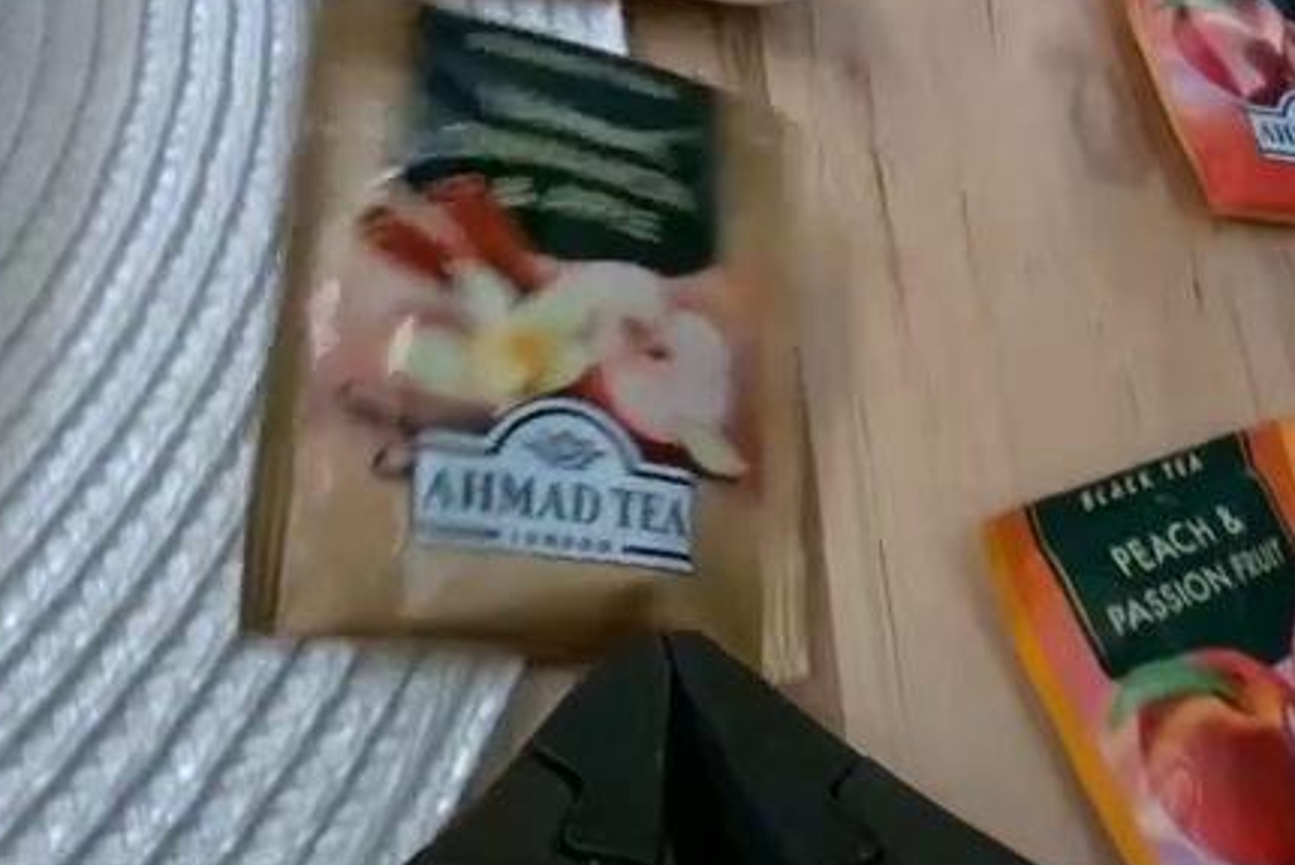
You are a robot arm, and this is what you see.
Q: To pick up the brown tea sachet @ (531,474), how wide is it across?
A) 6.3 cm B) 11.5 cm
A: A
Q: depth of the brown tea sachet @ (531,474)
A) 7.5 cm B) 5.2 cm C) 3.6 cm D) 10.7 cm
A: D
